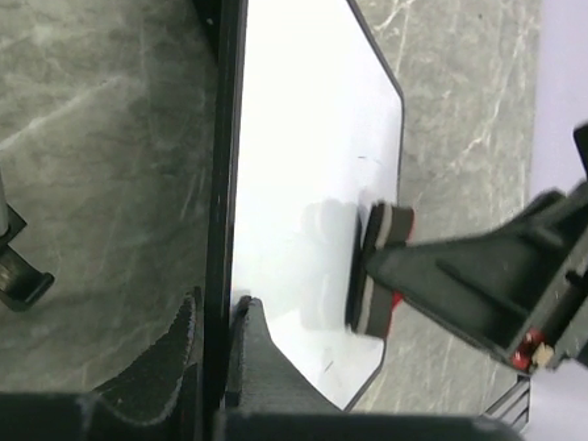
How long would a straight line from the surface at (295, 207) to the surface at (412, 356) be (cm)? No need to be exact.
32 centimeters.

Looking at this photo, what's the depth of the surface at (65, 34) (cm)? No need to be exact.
20 centimeters.

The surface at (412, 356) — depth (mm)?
463 millimeters.

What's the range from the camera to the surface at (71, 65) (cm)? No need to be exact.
20 centimeters.

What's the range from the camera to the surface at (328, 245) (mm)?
233 millimeters.

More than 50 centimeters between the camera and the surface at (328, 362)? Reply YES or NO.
NO.

